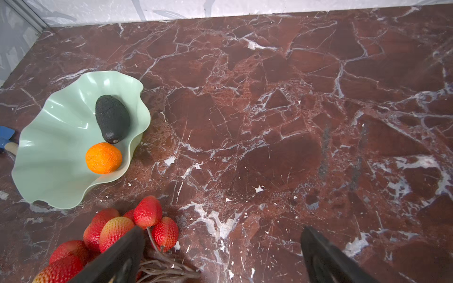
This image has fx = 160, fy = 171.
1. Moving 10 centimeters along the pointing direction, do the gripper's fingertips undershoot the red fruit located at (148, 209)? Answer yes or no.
No.
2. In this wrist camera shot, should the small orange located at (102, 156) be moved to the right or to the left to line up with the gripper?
right
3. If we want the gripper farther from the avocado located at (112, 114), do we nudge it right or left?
right
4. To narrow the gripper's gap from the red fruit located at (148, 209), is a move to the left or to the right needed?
left
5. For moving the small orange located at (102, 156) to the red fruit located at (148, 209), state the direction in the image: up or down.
down
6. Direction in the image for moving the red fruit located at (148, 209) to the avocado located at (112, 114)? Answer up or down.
up
